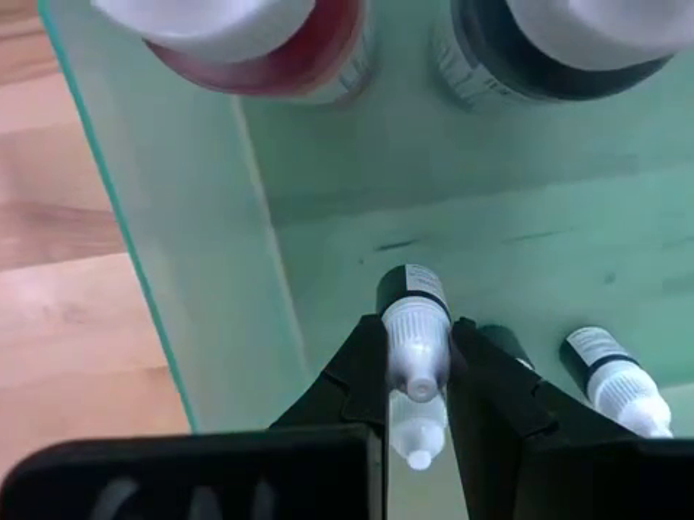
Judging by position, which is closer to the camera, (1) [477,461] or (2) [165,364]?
(1) [477,461]

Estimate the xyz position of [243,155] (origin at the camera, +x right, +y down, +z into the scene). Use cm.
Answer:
(-3.2, -3.3, 14.9)

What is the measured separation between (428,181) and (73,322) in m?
0.13

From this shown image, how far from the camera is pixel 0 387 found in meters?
0.18

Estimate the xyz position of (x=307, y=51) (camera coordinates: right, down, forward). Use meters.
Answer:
(-0.006, -0.031, 0.070)

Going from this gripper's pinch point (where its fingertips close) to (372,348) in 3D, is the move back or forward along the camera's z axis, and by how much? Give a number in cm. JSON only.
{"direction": "back", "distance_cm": 2.2}

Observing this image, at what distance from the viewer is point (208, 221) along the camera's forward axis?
157 millimetres

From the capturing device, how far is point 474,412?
0.247ft

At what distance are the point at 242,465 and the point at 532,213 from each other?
5.19 inches

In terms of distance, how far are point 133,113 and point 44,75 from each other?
29 millimetres

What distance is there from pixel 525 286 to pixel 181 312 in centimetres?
11.8

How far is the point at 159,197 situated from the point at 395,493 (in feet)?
0.45

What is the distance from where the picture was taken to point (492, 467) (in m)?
0.07

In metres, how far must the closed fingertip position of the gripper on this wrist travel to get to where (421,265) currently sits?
0.05

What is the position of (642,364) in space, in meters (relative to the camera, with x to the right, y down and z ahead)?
(0.104, 0.037, 0.155)

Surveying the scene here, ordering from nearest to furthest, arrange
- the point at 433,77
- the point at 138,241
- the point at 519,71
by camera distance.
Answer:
the point at 519,71 → the point at 433,77 → the point at 138,241

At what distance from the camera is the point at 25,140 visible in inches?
6.17

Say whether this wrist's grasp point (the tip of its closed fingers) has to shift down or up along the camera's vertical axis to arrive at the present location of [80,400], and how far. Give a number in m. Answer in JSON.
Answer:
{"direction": "down", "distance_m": 0.032}

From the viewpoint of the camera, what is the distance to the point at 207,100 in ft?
0.48

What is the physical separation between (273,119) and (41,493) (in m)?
0.12

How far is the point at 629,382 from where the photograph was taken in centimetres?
12.1

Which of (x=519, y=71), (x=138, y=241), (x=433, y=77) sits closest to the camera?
(x=519, y=71)

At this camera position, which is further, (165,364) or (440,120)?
(165,364)

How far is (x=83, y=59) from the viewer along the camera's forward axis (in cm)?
14.7

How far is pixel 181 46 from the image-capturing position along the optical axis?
5.5 cm

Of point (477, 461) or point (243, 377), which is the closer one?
point (477, 461)

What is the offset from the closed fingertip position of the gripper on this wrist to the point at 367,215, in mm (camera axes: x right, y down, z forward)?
(-13, -34, 43)
